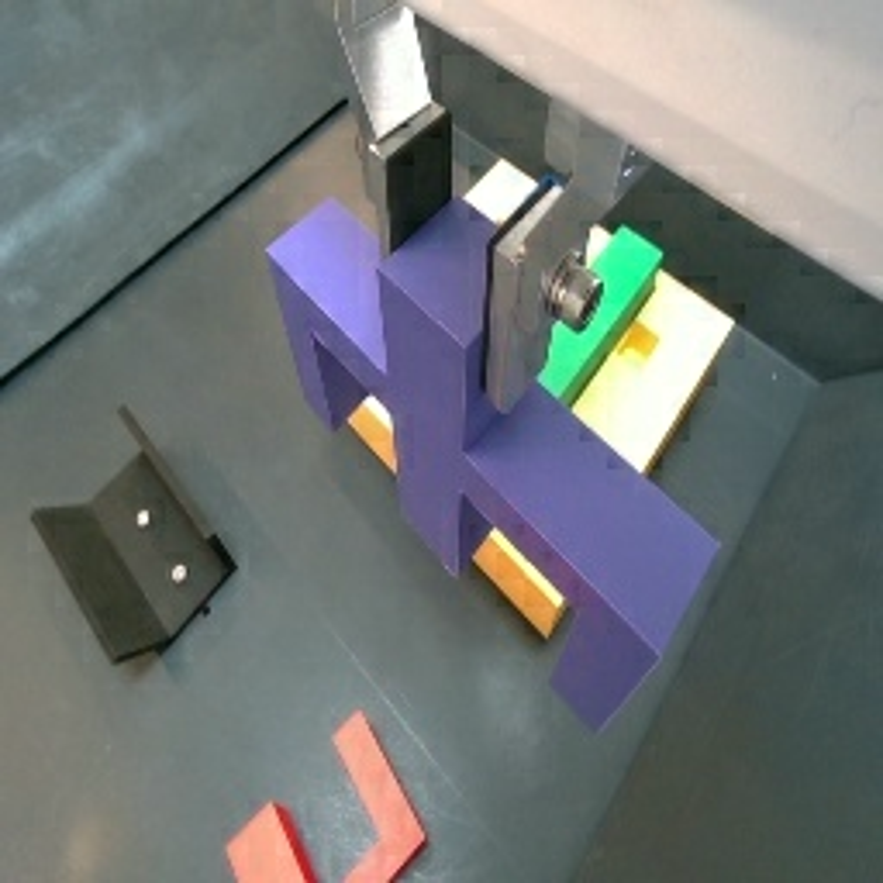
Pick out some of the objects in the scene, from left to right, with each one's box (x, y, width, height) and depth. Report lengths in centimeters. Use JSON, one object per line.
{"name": "black metal bracket", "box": [31, 407, 204, 255], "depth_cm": 40.3}
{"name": "red block", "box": [335, 711, 89, 172], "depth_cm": 30.5}
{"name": "yellow block", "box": [348, 397, 218, 241], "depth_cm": 34.8}
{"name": "green block", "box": [538, 228, 124, 176], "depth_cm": 40.2}
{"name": "yellow block", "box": [573, 272, 162, 201], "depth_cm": 40.3}

